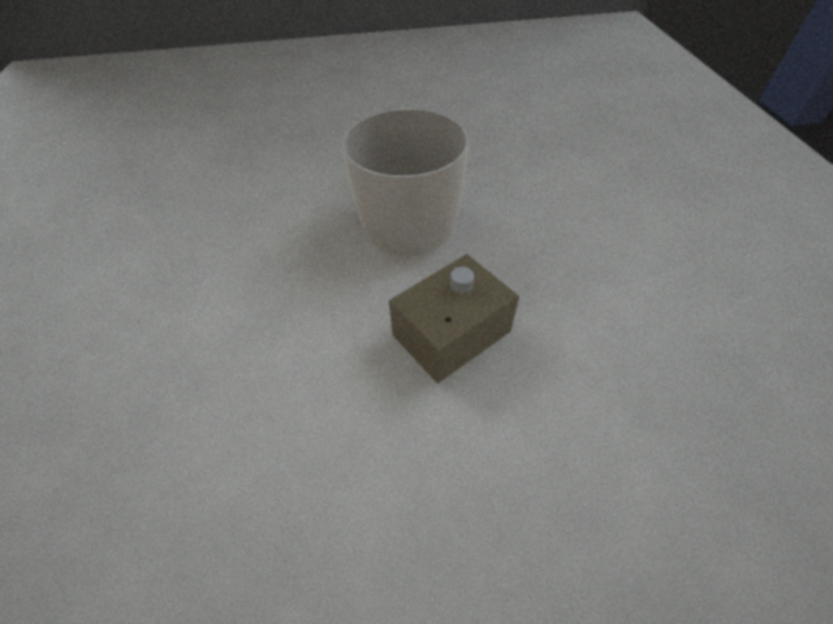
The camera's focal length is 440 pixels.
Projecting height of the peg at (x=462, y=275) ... 0.9 cm
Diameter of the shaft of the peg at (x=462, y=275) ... 1.3 cm
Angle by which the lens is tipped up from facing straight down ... 38 deg
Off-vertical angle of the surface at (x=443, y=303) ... 90 deg
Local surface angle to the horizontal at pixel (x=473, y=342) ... 90 deg
